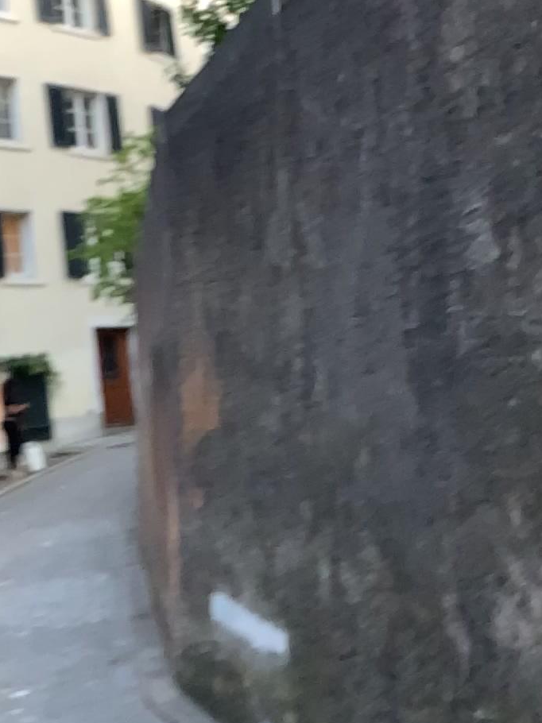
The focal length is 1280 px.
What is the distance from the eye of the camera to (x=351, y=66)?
3930 millimetres

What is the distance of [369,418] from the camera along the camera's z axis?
3.81 m

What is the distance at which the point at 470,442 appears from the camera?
10.7 feet

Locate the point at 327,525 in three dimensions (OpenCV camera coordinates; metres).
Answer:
(0.18, 0.51, 4.13)

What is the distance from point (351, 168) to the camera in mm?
3912

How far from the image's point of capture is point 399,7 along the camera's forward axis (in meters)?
3.61

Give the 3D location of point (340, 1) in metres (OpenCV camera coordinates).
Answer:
(0.22, -1.15, 4.03)

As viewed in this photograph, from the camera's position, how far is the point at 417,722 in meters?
3.56

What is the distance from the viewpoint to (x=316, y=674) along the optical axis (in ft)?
14.1

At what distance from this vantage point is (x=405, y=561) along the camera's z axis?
11.9 feet

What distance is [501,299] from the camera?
311 cm
